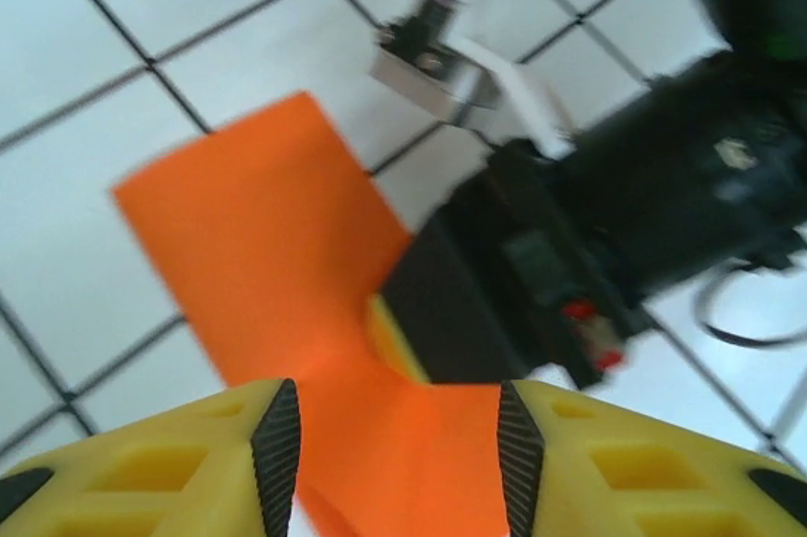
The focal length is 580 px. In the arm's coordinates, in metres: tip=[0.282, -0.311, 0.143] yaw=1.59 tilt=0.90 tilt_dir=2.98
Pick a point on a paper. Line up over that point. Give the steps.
Paper: pixel (255, 234)
Where the gripper would land: (314, 433)
Error right in the picture: about -0.029 m
Error up in the picture: about 0.075 m
Picture right, in the arm's axes = (cos(yaw), sin(yaw)) = (cos(1.59), sin(1.59)) = (-0.019, 1.000)
Picture up, in the arm's axes = (-sin(yaw), cos(yaw)) = (-1.000, -0.019)
Move = error right * picture right + error up * picture up = -0.029 * (-0.019, 1.000) + 0.075 * (-1.000, -0.019) = (-0.074, -0.030) m
New position = tip + move = (0.282, -0.311) + (-0.074, -0.030) = (0.208, -0.341) m
Length of the move = sqrt((-0.074)^2 + (-0.030)^2) = 0.080 m
Lined up before the move (within 0.02 m)? 0.080 >= 0.02, so no
